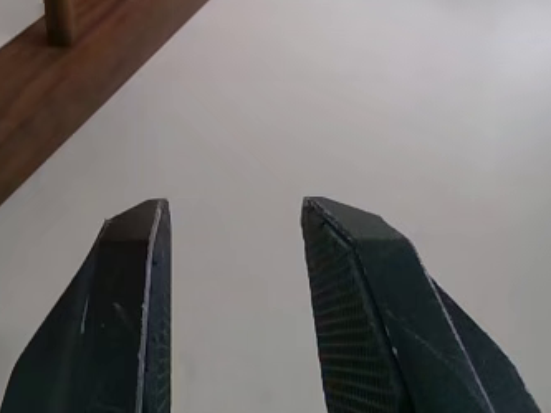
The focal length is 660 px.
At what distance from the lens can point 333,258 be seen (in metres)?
0.09

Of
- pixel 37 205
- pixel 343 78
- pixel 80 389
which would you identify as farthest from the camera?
pixel 343 78

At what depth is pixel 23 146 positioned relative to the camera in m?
0.16

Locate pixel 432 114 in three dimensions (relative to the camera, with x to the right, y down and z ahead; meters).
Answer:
(0.046, -0.028, 0.202)

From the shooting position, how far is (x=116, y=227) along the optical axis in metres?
0.09

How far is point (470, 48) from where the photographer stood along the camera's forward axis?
0.745 feet

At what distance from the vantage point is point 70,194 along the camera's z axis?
163mm

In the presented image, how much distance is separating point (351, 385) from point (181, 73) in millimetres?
141

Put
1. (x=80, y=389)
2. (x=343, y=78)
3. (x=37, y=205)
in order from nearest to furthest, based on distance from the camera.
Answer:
(x=80, y=389), (x=37, y=205), (x=343, y=78)

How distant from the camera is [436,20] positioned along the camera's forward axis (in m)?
0.24

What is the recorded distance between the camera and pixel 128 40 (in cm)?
18.6

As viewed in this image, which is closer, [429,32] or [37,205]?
[37,205]

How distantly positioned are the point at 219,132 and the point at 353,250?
0.11m

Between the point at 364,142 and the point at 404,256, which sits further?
the point at 364,142

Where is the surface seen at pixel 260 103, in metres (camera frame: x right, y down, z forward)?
(-0.005, -0.031, 0.196)

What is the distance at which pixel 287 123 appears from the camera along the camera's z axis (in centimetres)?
19.2

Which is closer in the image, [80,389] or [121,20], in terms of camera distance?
[80,389]

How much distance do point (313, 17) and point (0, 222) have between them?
131 mm

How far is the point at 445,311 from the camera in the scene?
0.242ft

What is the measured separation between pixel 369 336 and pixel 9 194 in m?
0.12

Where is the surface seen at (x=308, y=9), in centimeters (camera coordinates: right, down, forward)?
(1.2, -7.0, 23.2)
